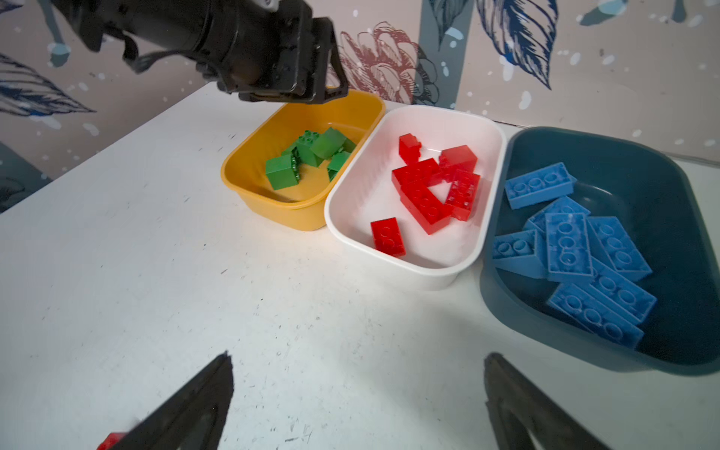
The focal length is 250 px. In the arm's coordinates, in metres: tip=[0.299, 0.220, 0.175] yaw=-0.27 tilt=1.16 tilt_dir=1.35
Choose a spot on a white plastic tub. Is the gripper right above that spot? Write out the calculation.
White plastic tub: pixel (363, 199)
Spot straight below the gripper: (376, 410)
Gap right in the picture ≈ -0.005 m
Gap up in the picture ≈ 0.226 m
Picture right, in the arm's axes = (cos(yaw), sin(yaw)) = (cos(-0.27), sin(-0.27)) = (0.964, -0.267)
Picture up, in the arm's axes = (-sin(yaw), cos(yaw)) = (0.267, 0.964)
Move = gap right · picture right + gap up · picture up = -0.005 · (0.964, -0.267) + 0.226 · (0.267, 0.964) = (0.056, 0.219) m
Goal = tip + move = (0.299, 0.220) + (0.056, 0.219) = (0.355, 0.439) m
Distance to move = √(0.056² + 0.219²) = 0.226 m
Lined up (within 0.02 m)? 0.226 ≥ 0.02, so no
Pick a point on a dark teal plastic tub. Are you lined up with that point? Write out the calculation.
Dark teal plastic tub: pixel (633, 185)
Spot straight below the gripper: (376, 410)
Gap right in the picture ≈ 0.314 m
Gap up in the picture ≈ 0.196 m
Picture right, in the arm's axes = (cos(yaw), sin(yaw)) = (cos(-0.27), sin(-0.27)) = (0.964, -0.267)
Picture up, in the arm's axes = (-sin(yaw), cos(yaw)) = (0.267, 0.964)
Move = gap right · picture right + gap up · picture up = 0.314 · (0.964, -0.267) + 0.196 · (0.267, 0.964) = (0.355, 0.105) m
Goal = tip + move = (0.299, 0.220) + (0.355, 0.105) = (0.654, 0.325) m
Distance to move = √(0.355² + 0.105²) = 0.370 m
Lined up (within 0.02 m)? 0.370 ≥ 0.02, so no
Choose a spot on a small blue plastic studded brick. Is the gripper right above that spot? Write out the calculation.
Small blue plastic studded brick: pixel (548, 183)
Spot straight below the gripper: (376, 410)
Gap right in the picture ≈ 0.215 m
Gap up in the picture ≈ 0.198 m
Picture right, in the arm's axes = (cos(yaw), sin(yaw)) = (cos(-0.27), sin(-0.27)) = (0.964, -0.267)
Picture up, in the arm's axes = (-sin(yaw), cos(yaw)) = (0.267, 0.964)
Move = gap right · picture right + gap up · picture up = 0.215 · (0.964, -0.267) + 0.198 · (0.267, 0.964) = (0.260, 0.133) m
Goal = tip + move = (0.299, 0.220) + (0.260, 0.133) = (0.559, 0.353) m
Distance to move = √(0.260² + 0.133²) = 0.292 m
Lined up (within 0.02 m)? 0.292 ≥ 0.02, so no
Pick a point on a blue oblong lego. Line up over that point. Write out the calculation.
Blue oblong lego: pixel (571, 300)
Spot straight below the gripper: (376, 410)
Gap right in the picture ≈ 0.189 m
Gap up in the picture ≈ 0.074 m
Picture right, in the arm's axes = (cos(yaw), sin(yaw)) = (cos(-0.27), sin(-0.27)) = (0.964, -0.267)
Picture up, in the arm's axes = (-sin(yaw), cos(yaw)) = (0.267, 0.964)
Move = gap right · picture right + gap up · picture up = 0.189 · (0.964, -0.267) + 0.074 · (0.267, 0.964) = (0.202, 0.021) m
Goal = tip + move = (0.299, 0.220) + (0.202, 0.021) = (0.501, 0.241) m
Distance to move = √(0.202² + 0.021²) = 0.203 m
Lined up before moving (within 0.02 m)? 0.203 ≥ 0.02, so no
